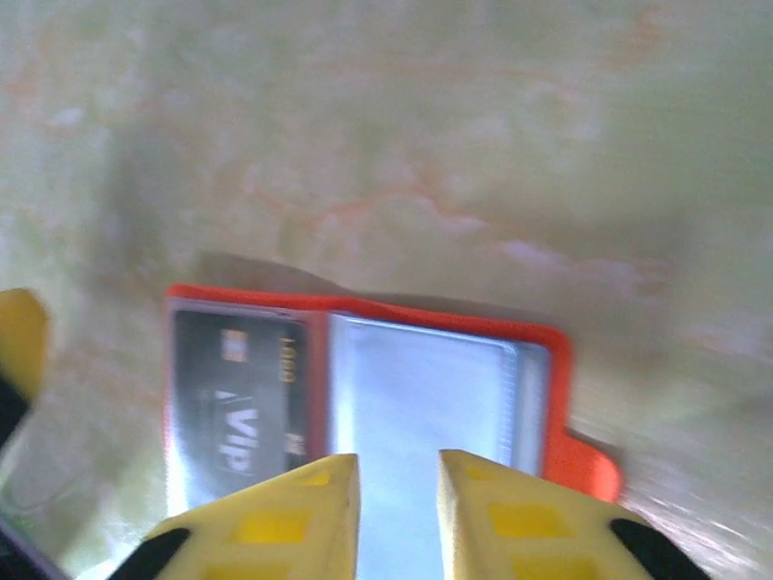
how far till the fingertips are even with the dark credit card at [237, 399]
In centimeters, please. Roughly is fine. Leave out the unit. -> 7
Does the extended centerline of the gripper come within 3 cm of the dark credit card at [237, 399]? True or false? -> false
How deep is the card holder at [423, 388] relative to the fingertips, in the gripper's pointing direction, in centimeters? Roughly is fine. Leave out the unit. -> 5
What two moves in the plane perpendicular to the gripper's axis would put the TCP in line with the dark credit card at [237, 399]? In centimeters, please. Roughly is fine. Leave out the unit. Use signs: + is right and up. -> (-6, -3)
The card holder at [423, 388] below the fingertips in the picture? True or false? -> false
